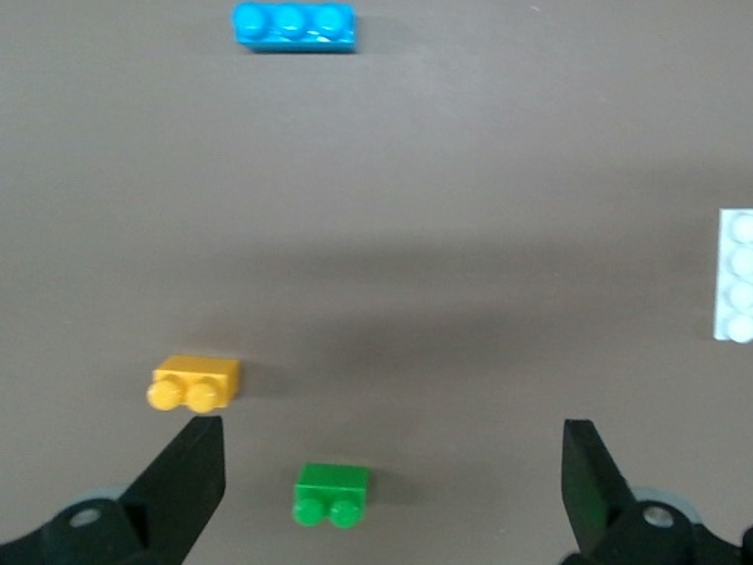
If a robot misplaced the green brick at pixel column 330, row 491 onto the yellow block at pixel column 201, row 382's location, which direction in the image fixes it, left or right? Right.
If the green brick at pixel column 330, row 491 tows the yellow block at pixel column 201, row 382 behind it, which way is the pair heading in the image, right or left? Right.
